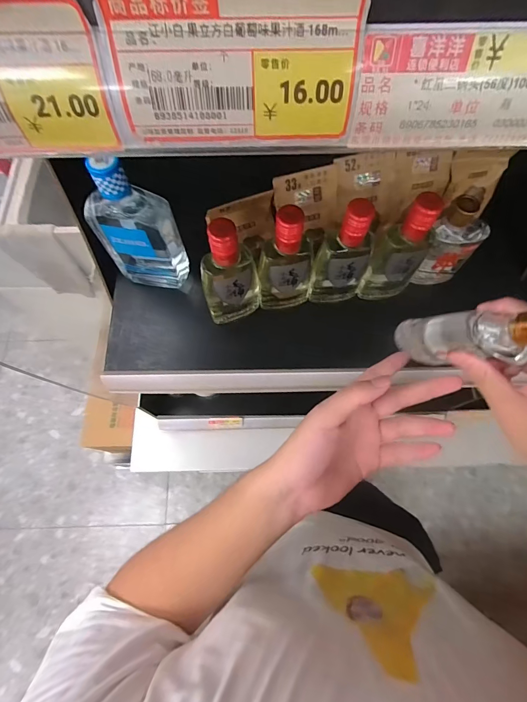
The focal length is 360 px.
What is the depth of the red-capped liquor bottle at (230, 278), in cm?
39.2
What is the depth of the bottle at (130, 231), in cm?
39.8
